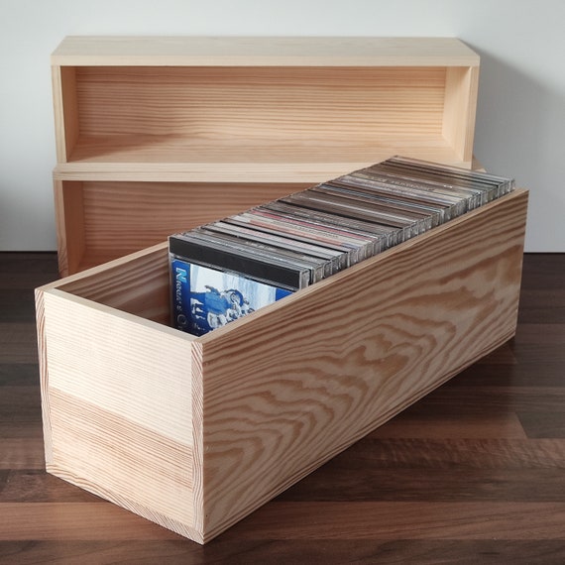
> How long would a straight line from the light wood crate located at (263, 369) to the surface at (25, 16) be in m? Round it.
0.7
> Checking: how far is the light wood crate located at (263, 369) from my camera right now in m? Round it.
1.2
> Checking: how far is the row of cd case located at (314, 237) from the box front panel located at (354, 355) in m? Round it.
0.1
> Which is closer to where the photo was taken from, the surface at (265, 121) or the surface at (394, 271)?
surface at (394, 271)
